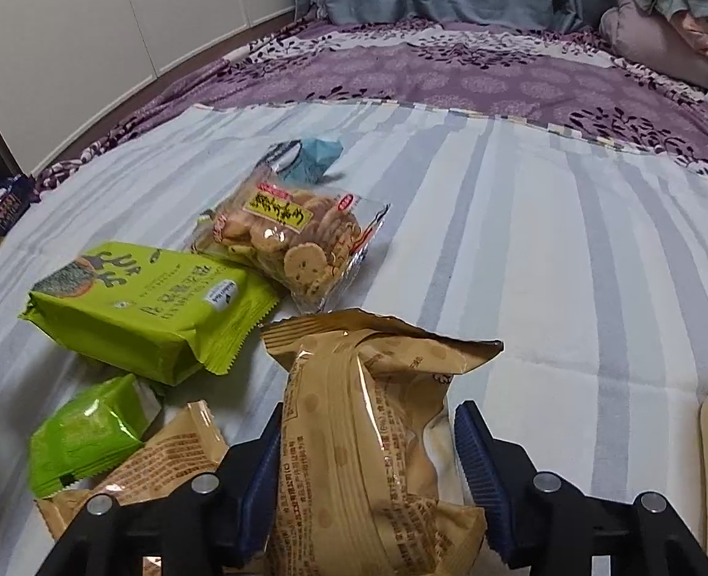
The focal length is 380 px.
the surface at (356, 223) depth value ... 0.203 meters
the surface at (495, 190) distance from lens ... 0.272 meters
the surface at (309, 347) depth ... 0.120 meters
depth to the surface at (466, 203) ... 0.264 meters
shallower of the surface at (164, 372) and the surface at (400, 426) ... the surface at (400, 426)
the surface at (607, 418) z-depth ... 0.136 meters
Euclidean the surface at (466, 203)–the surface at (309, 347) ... 0.191 meters
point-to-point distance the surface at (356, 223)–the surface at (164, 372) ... 0.123 meters
